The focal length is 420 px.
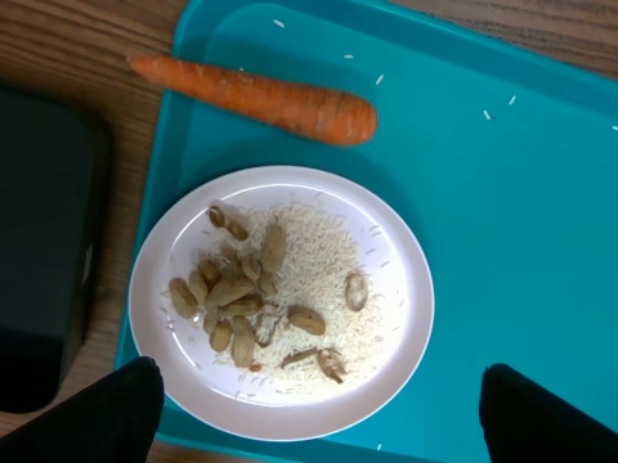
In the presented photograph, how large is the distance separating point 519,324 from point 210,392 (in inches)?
8.64

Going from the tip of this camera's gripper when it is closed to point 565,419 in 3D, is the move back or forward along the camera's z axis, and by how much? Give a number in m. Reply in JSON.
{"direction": "back", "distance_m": 0.030}

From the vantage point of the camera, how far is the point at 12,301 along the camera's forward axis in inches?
10.60

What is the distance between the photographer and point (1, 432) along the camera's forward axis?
30.0 centimetres

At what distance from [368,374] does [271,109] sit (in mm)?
186

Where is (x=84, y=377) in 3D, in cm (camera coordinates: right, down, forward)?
(-15.4, 10.0, 29.0)

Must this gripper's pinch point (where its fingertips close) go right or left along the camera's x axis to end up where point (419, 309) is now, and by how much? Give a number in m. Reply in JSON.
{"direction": "right", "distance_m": 0.069}

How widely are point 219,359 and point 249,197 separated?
0.11 meters

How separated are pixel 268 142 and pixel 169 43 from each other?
0.08 metres

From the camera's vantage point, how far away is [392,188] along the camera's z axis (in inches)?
10.15

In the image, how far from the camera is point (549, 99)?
245 mm

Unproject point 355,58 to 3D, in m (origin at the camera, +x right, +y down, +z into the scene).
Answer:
(0.027, -0.098, 0.236)

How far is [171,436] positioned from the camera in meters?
0.29

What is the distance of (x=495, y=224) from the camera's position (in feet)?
0.87

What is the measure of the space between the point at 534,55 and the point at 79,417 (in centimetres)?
26.4

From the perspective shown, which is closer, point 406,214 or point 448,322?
point 406,214

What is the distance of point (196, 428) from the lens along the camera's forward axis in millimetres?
295

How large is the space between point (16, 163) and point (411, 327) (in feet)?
0.85

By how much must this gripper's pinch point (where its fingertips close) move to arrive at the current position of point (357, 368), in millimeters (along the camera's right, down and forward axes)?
(31, 60, 189)

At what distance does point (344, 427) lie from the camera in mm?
280

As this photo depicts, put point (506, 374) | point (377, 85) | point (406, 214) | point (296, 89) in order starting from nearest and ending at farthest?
point (506, 374), point (296, 89), point (377, 85), point (406, 214)

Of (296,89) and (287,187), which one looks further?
(287,187)

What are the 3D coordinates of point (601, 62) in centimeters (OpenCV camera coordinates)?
(17.6, -10.2, 24.3)

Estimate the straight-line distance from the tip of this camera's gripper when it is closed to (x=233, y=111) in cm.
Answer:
16.5

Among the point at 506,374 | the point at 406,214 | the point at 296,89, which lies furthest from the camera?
the point at 406,214

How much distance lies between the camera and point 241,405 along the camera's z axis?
28.9 cm
